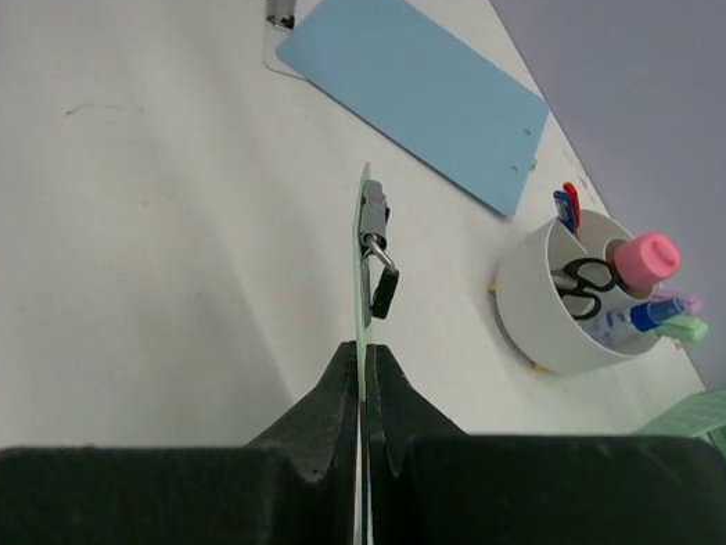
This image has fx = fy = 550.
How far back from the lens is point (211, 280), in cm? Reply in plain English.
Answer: I'd estimate 43.1 centimetres.
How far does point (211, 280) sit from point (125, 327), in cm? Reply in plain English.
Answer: Close to 7.3 centimetres.
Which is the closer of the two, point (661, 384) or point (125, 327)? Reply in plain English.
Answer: Should be point (125, 327).
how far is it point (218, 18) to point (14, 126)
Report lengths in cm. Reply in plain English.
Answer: Somewhere around 22.8 centimetres.
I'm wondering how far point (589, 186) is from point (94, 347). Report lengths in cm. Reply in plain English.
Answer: That's roughly 60.4 centimetres.
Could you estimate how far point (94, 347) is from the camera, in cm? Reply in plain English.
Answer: 37.6 centimetres or so.
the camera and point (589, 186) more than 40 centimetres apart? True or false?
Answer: true
